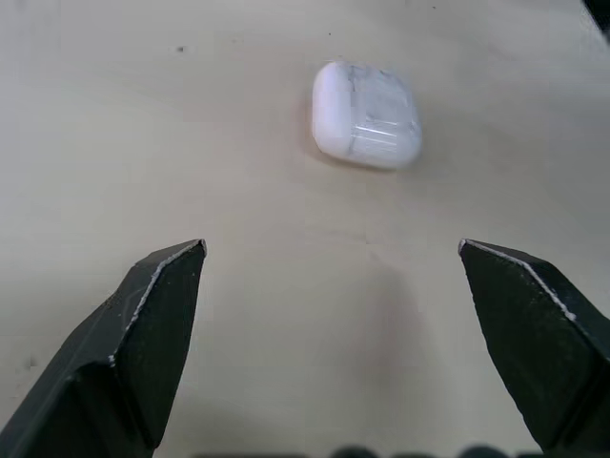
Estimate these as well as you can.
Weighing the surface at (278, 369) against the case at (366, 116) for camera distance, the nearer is the surface at (278, 369).
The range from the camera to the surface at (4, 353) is 86 millimeters.
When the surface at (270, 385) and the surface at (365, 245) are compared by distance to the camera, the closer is the surface at (270, 385).
